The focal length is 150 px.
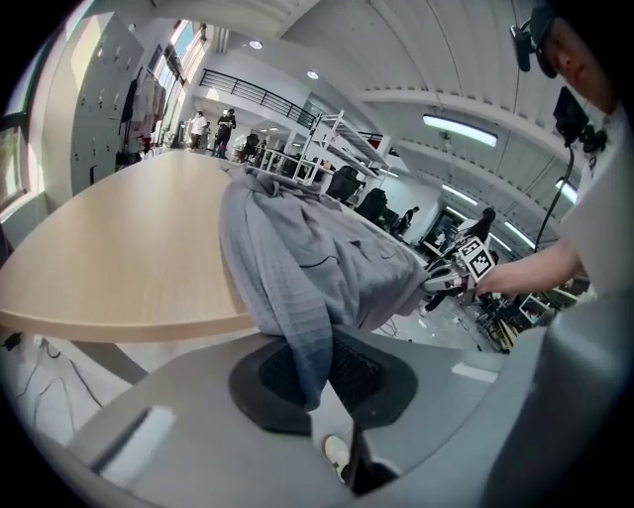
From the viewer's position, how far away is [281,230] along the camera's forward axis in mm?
219

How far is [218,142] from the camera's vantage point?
357.0cm

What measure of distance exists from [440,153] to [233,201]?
182.13 inches

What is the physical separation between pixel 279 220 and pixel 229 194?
4.57 inches

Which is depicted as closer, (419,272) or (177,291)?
(177,291)

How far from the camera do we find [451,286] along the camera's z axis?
0.298m

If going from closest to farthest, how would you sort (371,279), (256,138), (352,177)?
(371,279) → (352,177) → (256,138)

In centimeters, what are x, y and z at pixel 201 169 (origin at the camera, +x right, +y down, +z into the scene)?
(-36.3, -26.4, 37.6)

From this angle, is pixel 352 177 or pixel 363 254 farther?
pixel 352 177

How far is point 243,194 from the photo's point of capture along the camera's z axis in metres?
0.254

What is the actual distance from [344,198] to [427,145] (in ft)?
10.030

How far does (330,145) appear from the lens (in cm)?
218.5

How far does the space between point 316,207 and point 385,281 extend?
10.34 inches

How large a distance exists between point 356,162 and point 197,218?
10.228 feet

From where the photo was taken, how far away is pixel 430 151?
9.163 feet

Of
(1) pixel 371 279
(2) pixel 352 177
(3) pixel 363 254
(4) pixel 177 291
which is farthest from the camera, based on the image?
(2) pixel 352 177

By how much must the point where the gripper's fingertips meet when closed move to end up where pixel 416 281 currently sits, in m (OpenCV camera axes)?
(0.256, 0.025, 0.232)

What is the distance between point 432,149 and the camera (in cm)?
274.2

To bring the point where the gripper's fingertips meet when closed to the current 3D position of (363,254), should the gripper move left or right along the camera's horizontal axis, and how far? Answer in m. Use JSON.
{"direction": "right", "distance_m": 0.085}

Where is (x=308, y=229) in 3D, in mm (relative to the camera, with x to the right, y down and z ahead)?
(-11, -36, 247)

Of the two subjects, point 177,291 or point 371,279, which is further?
point 371,279

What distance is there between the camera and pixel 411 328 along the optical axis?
1388 mm

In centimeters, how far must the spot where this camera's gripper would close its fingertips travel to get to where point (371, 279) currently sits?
14.3

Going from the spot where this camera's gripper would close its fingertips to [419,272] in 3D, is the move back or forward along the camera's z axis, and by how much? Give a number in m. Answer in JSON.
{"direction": "forward", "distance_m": 0.249}

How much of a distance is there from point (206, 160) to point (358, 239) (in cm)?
76.2

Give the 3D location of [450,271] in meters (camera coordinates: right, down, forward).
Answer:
(0.362, 0.054, 0.318)

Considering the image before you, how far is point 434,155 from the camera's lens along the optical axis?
273.9 centimetres
